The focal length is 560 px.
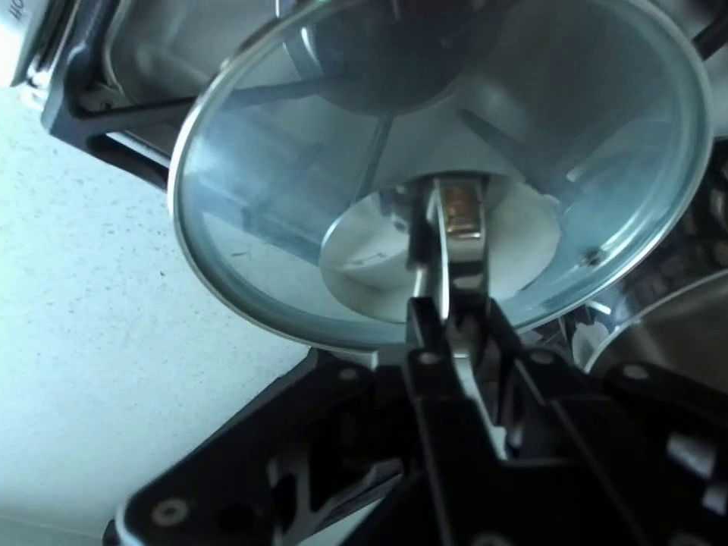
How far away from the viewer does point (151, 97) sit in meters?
0.324

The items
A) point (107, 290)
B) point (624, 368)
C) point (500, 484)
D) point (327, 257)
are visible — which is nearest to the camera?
point (500, 484)

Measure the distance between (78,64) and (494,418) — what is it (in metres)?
0.269

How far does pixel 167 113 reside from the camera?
0.949 ft

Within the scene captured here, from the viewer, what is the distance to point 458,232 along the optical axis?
0.160m

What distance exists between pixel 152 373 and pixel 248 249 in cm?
38.2

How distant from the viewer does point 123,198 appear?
376 millimetres

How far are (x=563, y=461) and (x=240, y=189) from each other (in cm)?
12.0

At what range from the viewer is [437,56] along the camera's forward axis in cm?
15.1

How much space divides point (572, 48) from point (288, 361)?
1.356 feet

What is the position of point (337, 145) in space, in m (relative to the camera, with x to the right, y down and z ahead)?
(-0.008, -0.038, 0.166)

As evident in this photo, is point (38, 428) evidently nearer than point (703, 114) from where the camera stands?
No

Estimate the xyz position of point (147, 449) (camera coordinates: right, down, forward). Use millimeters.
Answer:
(-246, 200, 624)

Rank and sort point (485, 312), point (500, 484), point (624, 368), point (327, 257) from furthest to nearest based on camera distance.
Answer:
1. point (327, 257)
2. point (485, 312)
3. point (624, 368)
4. point (500, 484)

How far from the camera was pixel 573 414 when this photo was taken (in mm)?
99

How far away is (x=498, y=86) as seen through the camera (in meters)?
0.159

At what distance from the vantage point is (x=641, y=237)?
19.9 centimetres

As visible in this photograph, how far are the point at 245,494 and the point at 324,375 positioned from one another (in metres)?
0.036

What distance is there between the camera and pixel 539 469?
95mm

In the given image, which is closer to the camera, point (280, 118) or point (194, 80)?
point (280, 118)

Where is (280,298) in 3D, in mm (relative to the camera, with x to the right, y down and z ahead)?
(-31, 9, 205)

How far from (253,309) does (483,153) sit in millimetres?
97

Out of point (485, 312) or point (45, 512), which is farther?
point (45, 512)
